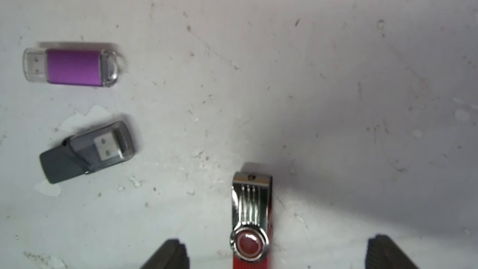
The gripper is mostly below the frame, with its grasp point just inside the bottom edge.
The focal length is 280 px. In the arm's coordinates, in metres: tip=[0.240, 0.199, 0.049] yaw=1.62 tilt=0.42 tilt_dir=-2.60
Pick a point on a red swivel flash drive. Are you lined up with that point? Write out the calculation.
Red swivel flash drive: at (251, 228)
Spot straight below the gripper: (292, 201)
Error right in the picture ~ -0.019 m
Error up in the picture ~ -0.011 m
Picture right, in the arm's axes = (cos(yaw), sin(yaw)) = (cos(1.62), sin(1.62)) = (-0.049, 0.999)
Picture up, in the arm's axes = (-sin(yaw), cos(yaw)) = (-0.999, -0.049)
Move = error right * picture right + error up * picture up = -0.019 * (-0.049, 0.999) + (-0.011) * (-0.999, -0.049) = (0.012, -0.018) m
New position = tip + move = (0.240, 0.199) + (0.012, -0.018) = (0.252, 0.181) m
Length of the move = sqrt(0.012**2 + (-0.018)**2) = 0.022 m
Lined up (within 0.02 m)? 0.022 >= 0.02, so no
